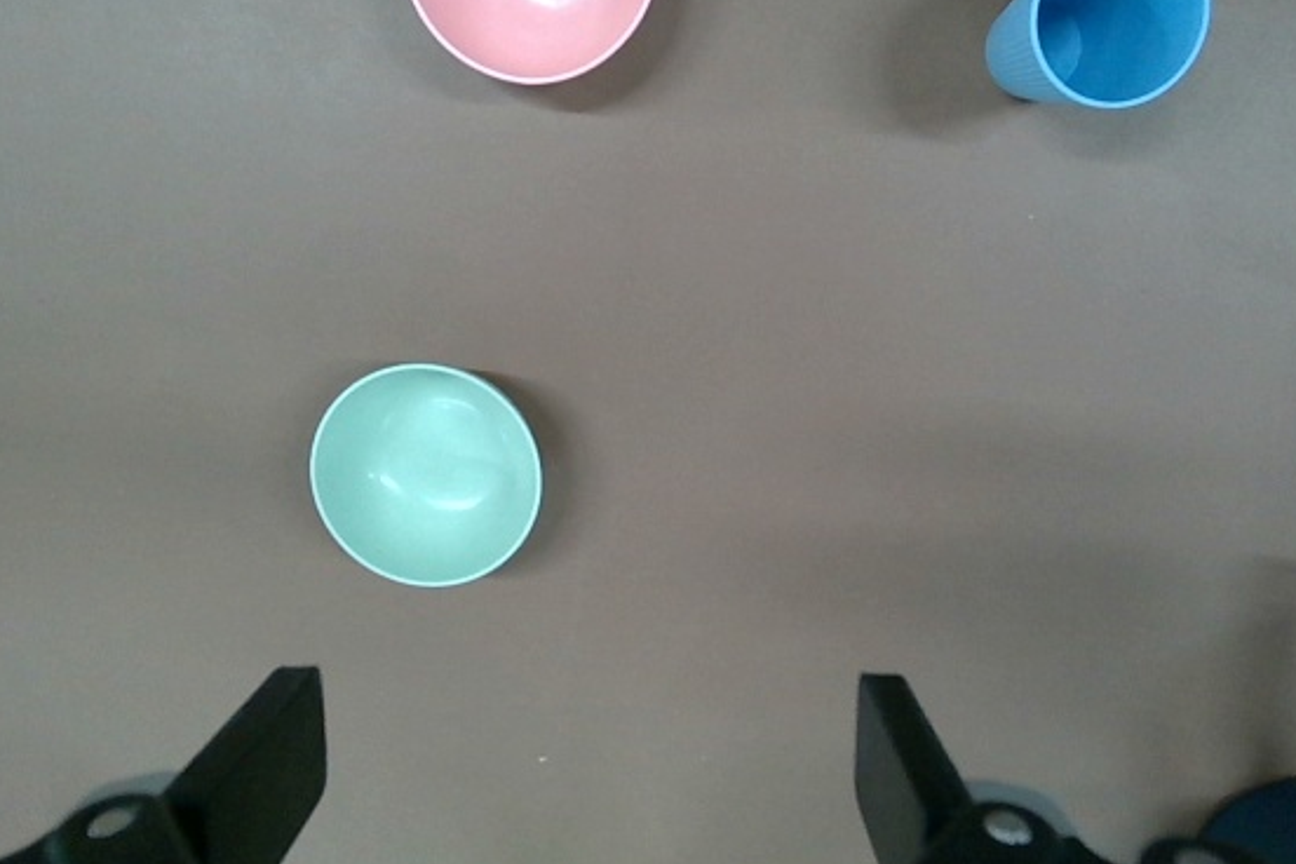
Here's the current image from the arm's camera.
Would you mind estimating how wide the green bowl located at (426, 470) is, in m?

0.134 m.

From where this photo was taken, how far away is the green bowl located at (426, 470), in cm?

57.6 cm.

